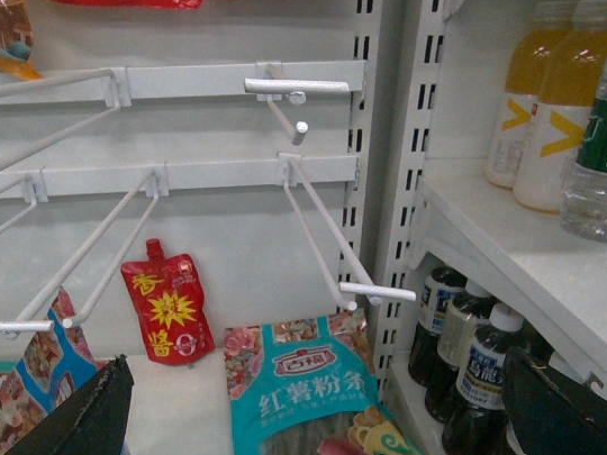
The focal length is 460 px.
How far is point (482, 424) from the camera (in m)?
0.500
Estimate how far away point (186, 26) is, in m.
0.438
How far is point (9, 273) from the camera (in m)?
0.555
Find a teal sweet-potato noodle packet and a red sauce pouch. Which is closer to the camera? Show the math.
Teal sweet-potato noodle packet: at (336, 445), depth: about 44.2 cm
Red sauce pouch: at (170, 305), depth: about 58.7 cm
Compare the depths: 44.2 < 58.7
Closer: teal sweet-potato noodle packet
